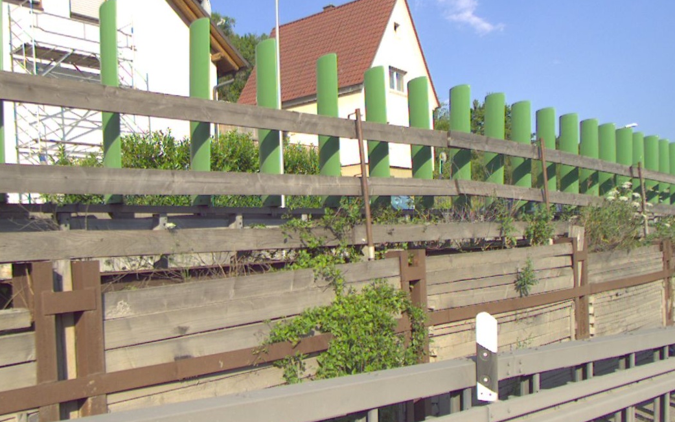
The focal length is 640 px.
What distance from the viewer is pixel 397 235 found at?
5.44 meters

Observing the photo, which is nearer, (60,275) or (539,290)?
(60,275)

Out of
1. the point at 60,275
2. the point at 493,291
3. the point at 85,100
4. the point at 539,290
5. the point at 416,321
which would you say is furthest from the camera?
the point at 539,290

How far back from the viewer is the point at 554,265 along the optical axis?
7074 mm

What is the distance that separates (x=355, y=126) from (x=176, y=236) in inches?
76.9

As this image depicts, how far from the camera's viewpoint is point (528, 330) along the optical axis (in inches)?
257

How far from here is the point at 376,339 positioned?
452cm

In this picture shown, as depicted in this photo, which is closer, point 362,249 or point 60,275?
point 60,275

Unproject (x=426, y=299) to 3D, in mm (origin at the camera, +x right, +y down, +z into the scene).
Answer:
(699, 690, 5345)

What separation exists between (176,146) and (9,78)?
11.2 m

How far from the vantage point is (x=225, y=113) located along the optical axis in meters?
4.19

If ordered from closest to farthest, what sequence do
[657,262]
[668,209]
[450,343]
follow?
[450,343] → [657,262] → [668,209]

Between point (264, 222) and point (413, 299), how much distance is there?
142cm

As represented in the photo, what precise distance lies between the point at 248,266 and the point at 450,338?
214 centimetres

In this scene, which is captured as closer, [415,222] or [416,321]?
[416,321]

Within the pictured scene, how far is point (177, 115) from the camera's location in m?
3.93

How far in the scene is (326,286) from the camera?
4521mm

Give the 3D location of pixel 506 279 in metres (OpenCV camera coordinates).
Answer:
(1.56, 0.63, 6.39)

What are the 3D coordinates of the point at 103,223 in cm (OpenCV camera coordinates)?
(-142, 7, 377)

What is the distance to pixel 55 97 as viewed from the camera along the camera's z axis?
10.8 ft

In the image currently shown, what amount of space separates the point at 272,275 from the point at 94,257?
131cm

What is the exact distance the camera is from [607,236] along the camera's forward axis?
8.17m

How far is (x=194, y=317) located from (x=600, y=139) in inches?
287
